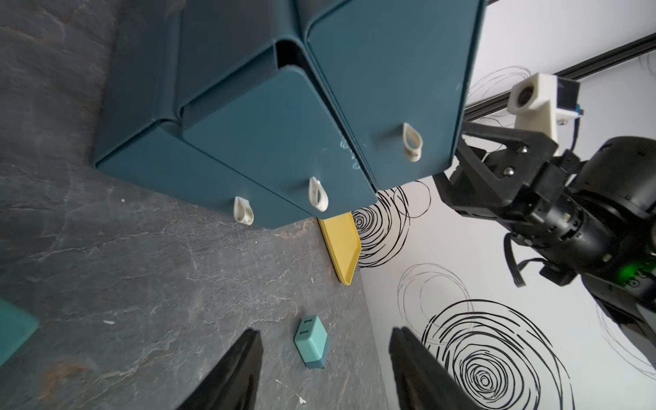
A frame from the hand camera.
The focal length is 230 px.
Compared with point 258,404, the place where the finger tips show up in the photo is higher.
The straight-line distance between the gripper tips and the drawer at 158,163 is 13.5 cm.
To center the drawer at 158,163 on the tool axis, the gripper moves 10.2 cm left and 4.7 cm up.
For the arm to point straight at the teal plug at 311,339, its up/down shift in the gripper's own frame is 17.4 cm down.
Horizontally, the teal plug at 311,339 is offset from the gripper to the left.
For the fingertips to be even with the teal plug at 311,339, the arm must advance 12.0 cm.
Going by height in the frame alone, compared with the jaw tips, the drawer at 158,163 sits higher.
